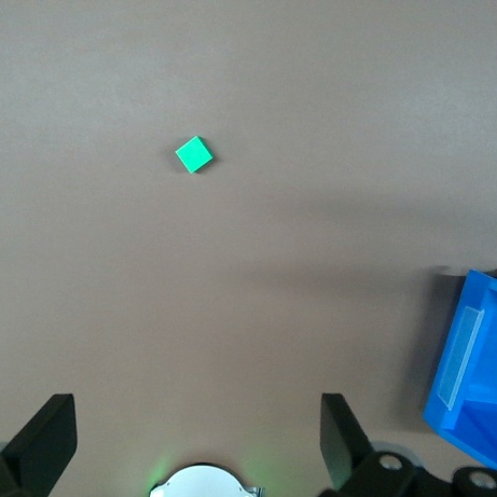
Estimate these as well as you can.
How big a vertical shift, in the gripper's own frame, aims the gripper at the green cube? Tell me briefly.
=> 16.9 centimeters up in the wrist view.
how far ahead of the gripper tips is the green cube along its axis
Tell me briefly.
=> The green cube is 40.3 centimeters ahead.
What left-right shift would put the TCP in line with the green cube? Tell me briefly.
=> Just about 3.1 centimeters to the left.
